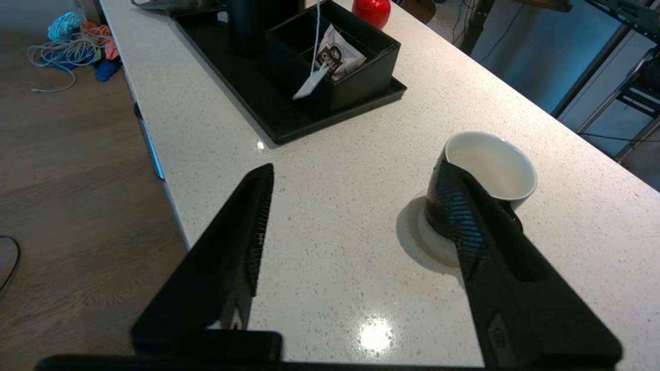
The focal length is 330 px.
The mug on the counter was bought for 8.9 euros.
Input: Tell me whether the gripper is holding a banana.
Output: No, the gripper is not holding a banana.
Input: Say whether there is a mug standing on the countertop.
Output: Yes, a mug is standing on the countertop.
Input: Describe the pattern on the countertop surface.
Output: Fine dark speckles
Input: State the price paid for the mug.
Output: 8.9 euros
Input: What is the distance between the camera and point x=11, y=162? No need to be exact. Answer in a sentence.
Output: The camera's distance to point x=11, y=162 comes out to 1.36 m.
